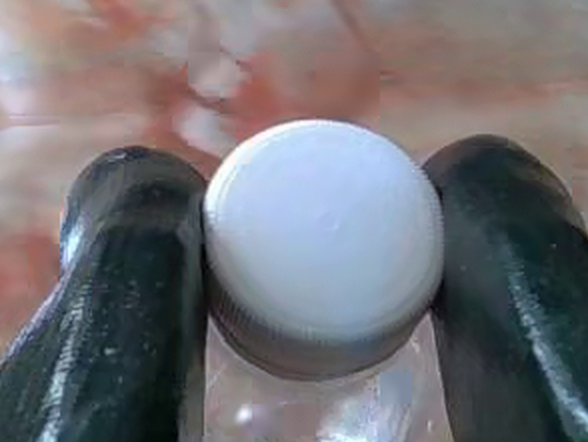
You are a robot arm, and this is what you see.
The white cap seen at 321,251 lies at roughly 9.1 cm from the camera.
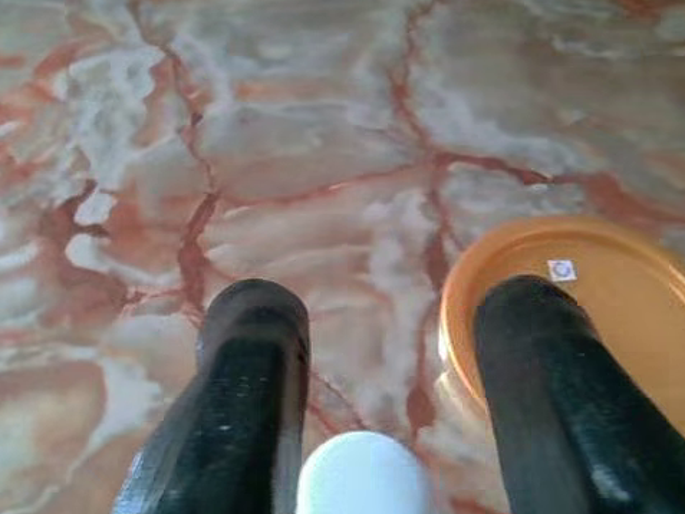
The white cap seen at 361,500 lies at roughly 12.6 cm from the camera.
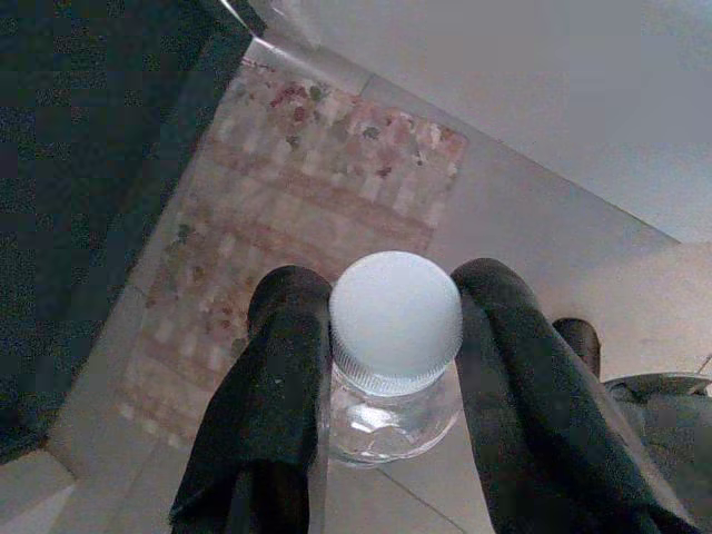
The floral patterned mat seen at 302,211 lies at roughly 70.8 cm from the camera.
